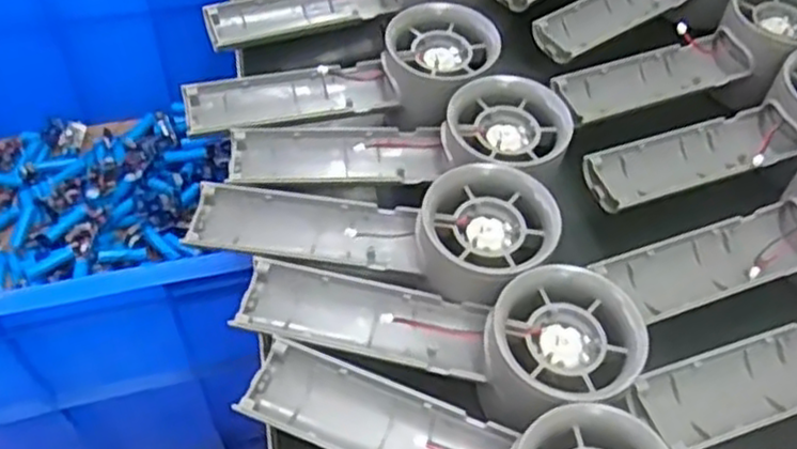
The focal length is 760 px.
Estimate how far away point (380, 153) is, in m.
0.35
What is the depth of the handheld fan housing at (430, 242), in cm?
33.5
